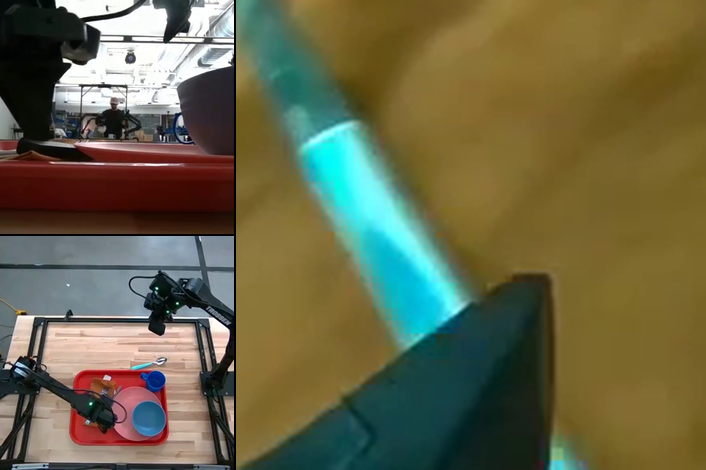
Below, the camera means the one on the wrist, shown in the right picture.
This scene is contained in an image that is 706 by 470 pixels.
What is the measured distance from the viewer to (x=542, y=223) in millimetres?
124

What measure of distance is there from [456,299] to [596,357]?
1.8 centimetres

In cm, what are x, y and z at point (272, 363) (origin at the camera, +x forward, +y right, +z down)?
(13.7, -2.4, 1.6)

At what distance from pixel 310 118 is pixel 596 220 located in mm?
36

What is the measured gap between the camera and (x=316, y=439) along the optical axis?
7.3cm

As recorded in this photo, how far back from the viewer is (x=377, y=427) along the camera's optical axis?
0.245 ft

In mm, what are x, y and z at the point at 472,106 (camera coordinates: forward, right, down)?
(122, 1, -15)

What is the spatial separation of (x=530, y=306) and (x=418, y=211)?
3.2 cm

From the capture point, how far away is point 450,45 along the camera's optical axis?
0.397 ft

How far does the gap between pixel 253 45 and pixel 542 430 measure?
59mm

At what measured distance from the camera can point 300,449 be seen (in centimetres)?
7.2

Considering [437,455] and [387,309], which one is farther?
[387,309]

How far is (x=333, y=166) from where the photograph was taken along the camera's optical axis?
127mm

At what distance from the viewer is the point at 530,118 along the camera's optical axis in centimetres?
12.1

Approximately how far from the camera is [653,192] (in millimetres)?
120

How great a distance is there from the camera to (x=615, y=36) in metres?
0.12

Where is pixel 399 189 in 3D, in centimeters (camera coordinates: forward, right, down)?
(12.6, -0.8, -0.6)

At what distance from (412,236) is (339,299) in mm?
13

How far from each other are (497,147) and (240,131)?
3.1 centimetres
